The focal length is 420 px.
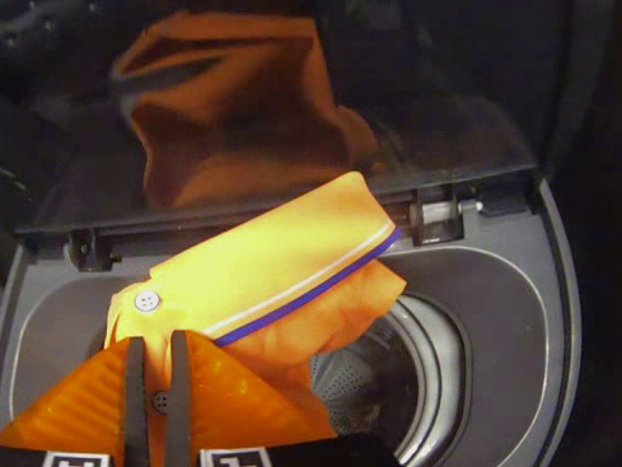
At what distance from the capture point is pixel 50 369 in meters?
0.263

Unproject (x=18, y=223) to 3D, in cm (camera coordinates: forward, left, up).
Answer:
(23.8, 20.0, 0.3)

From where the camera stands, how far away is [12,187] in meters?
0.204

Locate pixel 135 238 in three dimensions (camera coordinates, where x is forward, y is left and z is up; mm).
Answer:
(253, 112, -5)

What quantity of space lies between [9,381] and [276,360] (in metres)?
0.255

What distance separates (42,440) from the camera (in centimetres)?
7.6

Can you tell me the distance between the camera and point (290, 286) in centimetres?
16.5

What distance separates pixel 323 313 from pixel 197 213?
4.12 inches

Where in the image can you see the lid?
[223, 34]

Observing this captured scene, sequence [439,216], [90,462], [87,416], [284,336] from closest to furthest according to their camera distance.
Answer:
[90,462], [87,416], [284,336], [439,216]

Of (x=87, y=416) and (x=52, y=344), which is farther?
(x=52, y=344)

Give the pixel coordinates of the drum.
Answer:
(394, 384)

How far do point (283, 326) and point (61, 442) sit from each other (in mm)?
96

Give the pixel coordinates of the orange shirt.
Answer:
(267, 276)

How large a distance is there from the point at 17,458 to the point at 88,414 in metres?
0.032

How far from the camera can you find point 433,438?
261mm

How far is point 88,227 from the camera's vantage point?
24.3 cm

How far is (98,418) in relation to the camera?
9.2 centimetres

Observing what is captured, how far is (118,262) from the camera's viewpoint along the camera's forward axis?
25.3 cm

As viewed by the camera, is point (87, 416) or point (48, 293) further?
point (48, 293)
